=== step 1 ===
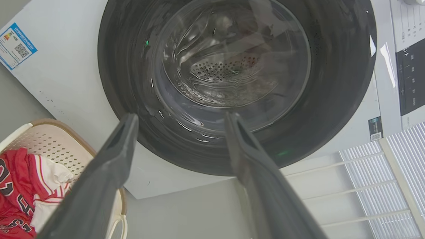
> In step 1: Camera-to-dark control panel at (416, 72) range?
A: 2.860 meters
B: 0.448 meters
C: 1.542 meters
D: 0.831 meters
B: 0.448 meters
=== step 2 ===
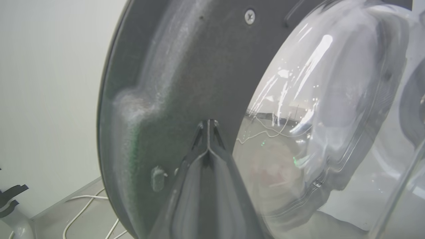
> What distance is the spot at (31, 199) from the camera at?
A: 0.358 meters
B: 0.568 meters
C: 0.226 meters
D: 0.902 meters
B: 0.568 meters
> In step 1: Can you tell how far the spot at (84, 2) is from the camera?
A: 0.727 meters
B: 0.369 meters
B: 0.369 meters
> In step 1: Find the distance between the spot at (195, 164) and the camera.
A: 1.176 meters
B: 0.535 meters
B: 0.535 meters
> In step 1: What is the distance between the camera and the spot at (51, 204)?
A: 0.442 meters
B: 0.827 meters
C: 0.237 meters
A: 0.442 meters
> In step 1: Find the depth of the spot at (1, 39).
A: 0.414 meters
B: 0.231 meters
A: 0.414 meters
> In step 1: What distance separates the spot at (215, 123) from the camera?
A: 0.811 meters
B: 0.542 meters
B: 0.542 meters
